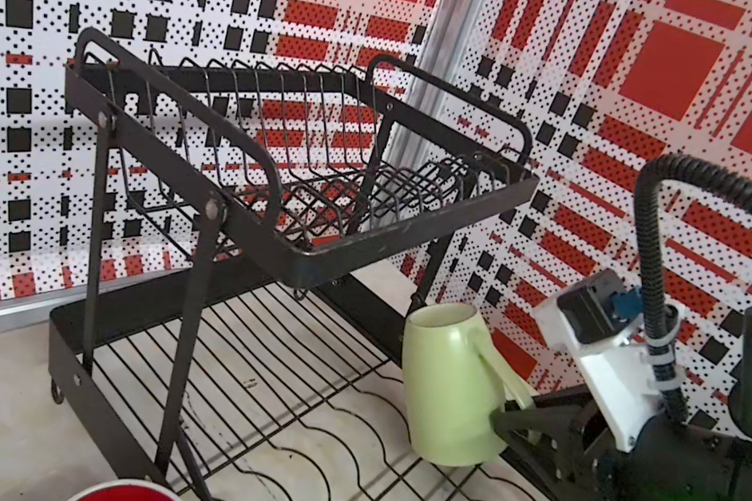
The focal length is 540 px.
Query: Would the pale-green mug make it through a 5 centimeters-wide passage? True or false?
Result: False
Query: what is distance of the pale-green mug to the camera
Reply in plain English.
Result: The pale-green mug has a depth from the camera of 41.5 centimeters.
